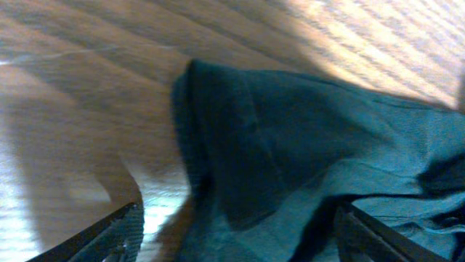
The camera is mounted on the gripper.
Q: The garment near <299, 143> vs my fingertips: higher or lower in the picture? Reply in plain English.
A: The garment near <299, 143> is higher in the picture.
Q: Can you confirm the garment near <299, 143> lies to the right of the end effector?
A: yes
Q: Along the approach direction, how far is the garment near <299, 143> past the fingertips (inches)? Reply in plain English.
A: Ignoring sideways offset, the garment near <299, 143> is ahead of the fingertips along the gripper's axis by 0.8 in.
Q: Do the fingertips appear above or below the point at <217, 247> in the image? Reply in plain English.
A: The fingertips appear above the point at <217, 247> in the image.
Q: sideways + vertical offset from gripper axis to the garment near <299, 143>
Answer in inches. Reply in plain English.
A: To line the gripper up with the garment near <299, 143> in its own frame, it should move 1.2 in right and 0.9 in up.
